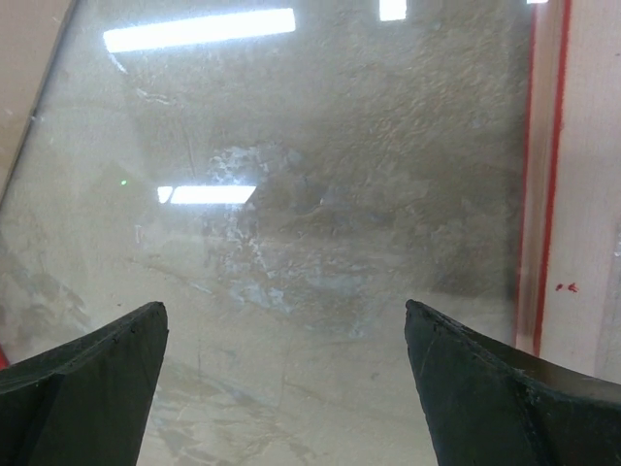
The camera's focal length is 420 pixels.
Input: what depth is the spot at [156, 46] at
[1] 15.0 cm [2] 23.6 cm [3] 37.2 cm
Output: [1]
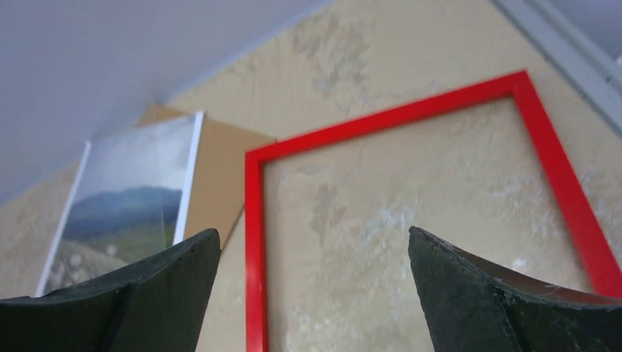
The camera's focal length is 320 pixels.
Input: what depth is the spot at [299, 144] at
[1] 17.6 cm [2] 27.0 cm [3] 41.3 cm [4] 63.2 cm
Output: [3]
